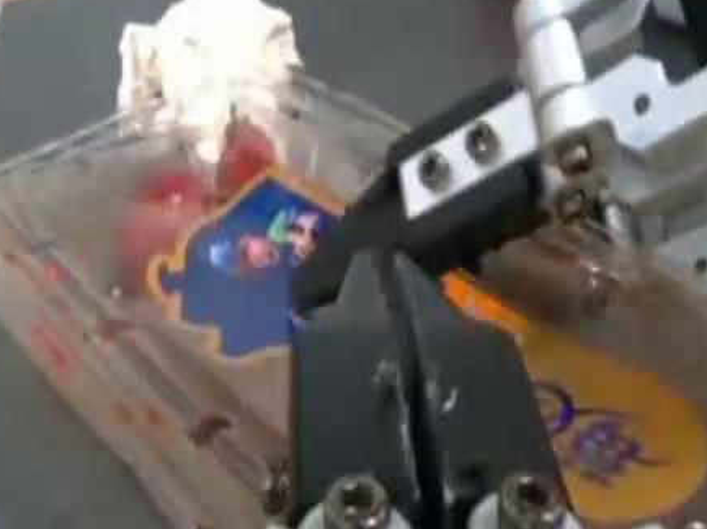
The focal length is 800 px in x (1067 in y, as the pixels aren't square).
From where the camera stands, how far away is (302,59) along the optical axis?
1.156 feet

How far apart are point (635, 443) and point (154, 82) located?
6.93 inches

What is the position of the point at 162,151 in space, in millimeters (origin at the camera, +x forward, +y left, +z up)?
(254, 62, 27)

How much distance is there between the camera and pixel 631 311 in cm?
22.0

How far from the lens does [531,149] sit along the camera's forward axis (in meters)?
0.160

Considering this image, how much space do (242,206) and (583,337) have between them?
104 millimetres

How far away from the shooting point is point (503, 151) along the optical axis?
0.163m

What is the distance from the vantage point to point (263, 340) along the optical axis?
0.696 feet

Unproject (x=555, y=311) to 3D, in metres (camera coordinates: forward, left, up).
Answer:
(0.216, -0.054, -0.010)

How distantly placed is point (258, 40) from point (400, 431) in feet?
0.672

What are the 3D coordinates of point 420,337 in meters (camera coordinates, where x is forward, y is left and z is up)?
(0.121, -0.010, -0.008)

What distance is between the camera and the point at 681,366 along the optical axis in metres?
0.215

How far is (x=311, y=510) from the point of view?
9.3 cm

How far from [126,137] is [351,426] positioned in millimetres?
174

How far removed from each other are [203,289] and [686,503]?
13.1 cm

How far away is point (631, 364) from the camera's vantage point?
21.2 centimetres

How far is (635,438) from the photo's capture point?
198mm
